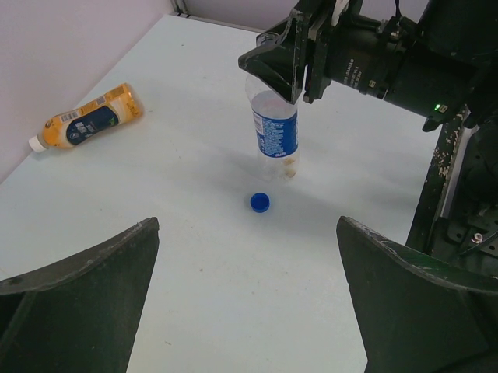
Input: Estimate the distance between the camera and the blue label at [277, 134]. [centimetres] Return JSON.
Output: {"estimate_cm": 39.9}
Input: Is the blue cap positioned to the left or right of the gripper in this frame? Return JSON.
Output: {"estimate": "right"}
Input: Say whether the arm needs to shift left or right to align with the blue label at [277, 134]. Return JSON.
Output: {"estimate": "right"}
Input: what is distance of the blue cap to the camera
[centimetres] Return JSON.
Output: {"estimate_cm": 47.9}
